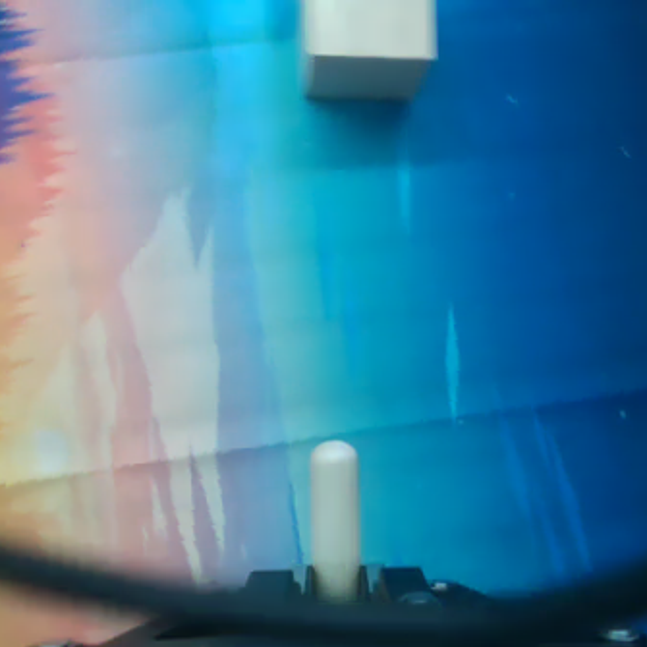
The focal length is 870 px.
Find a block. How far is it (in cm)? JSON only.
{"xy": [369, 37], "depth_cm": 41.3}
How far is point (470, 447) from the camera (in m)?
0.459
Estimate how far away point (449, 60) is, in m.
0.476
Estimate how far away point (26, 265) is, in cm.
44.6
